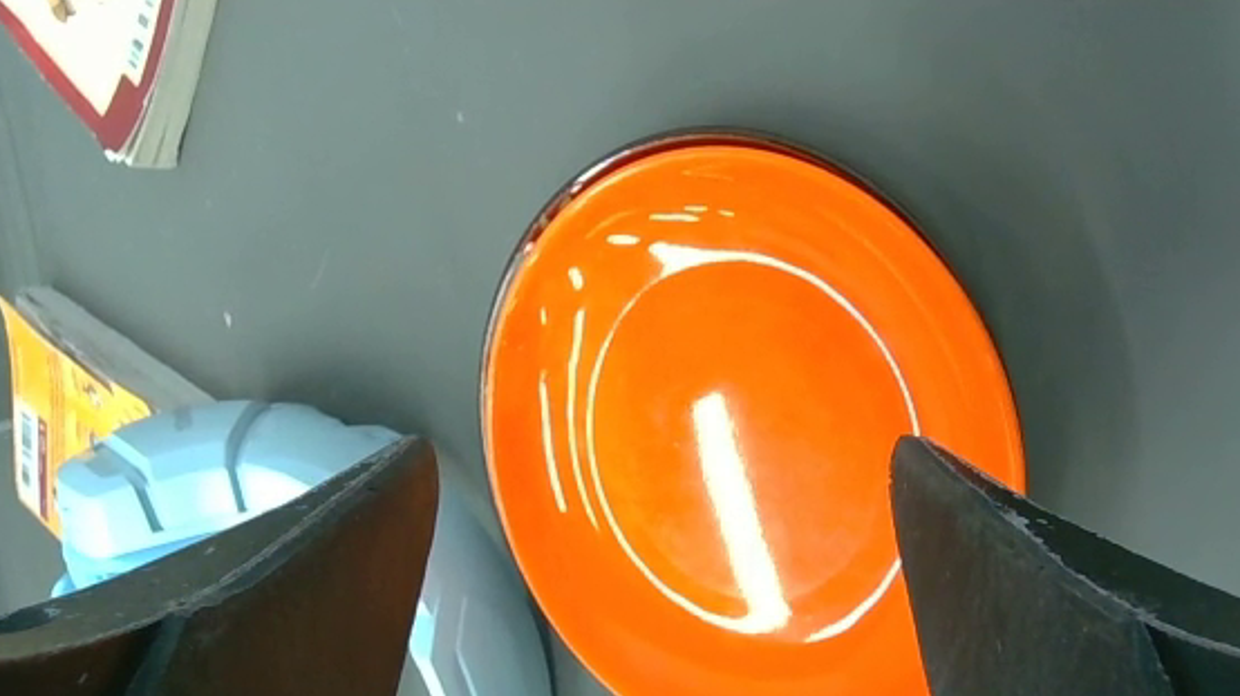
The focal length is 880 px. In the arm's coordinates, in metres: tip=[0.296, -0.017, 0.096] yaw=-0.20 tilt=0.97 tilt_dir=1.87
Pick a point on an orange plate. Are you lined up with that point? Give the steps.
Orange plate: pixel (750, 441)
Spot straight below the gripper: (840, 406)
Error right in the image: about -0.025 m
Error up in the image: about -0.011 m
Image right, in the arm's axes = (cos(yaw), sin(yaw)) = (cos(-0.20), sin(-0.20)) = (0.980, -0.199)
Image up, in the arm's axes = (-sin(yaw), cos(yaw)) = (0.199, 0.980)
Move = error right * image right + error up * image up = -0.025 * (0.980, -0.199) + (-0.011) * (0.199, 0.980) = (-0.027, -0.006) m
New position = tip + move = (0.296, -0.017) + (-0.027, -0.006) = (0.269, -0.023) m
Distance to move = sqrt((-0.027)^2 + (-0.006)^2) = 0.028 m
Lined up (within 0.02 m)? 0.028 >= 0.02, so no
